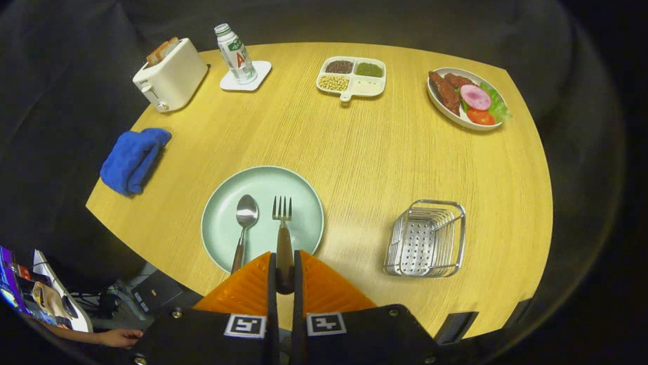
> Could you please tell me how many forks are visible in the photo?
There is one fork visible.
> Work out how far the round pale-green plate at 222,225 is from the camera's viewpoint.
0.350m.
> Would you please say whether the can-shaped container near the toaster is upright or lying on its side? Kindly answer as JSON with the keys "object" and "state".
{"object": "can-shaped container", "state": "upright"}
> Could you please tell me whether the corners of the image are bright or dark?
The corners of the image are dark.
